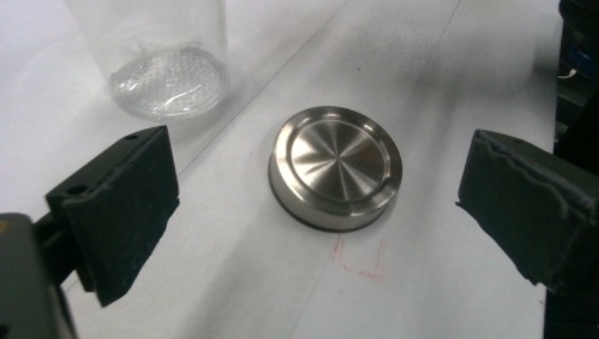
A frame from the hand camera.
The distance between the lens and the lid at (335,165) is 0.160 m.
The lid at (335,165) has a width of 0.069 m.
